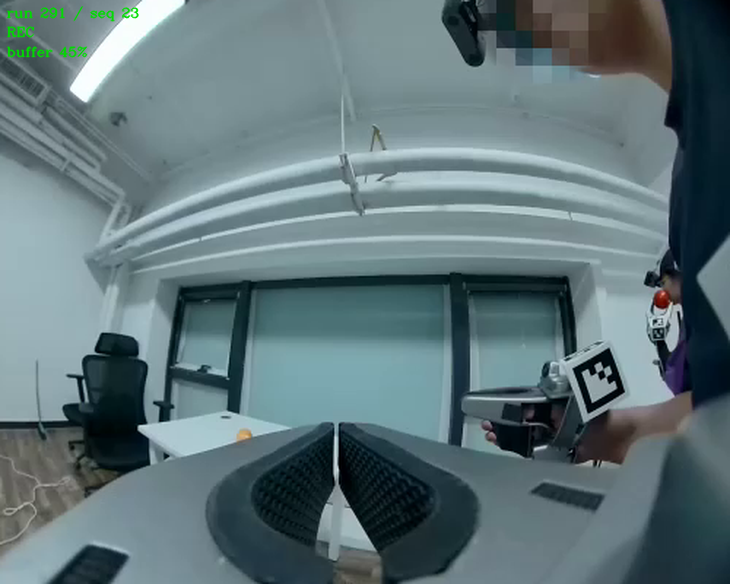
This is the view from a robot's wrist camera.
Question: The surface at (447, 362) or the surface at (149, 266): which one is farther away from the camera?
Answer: the surface at (149, 266)

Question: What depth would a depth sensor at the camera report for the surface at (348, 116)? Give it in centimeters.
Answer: around 174 cm

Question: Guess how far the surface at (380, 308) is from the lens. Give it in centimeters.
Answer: around 164 cm

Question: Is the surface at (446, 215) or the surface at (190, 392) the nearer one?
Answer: the surface at (446, 215)

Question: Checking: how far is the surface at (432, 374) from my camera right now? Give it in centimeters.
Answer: around 145 cm

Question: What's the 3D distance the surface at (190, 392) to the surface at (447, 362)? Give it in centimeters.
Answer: around 232 cm

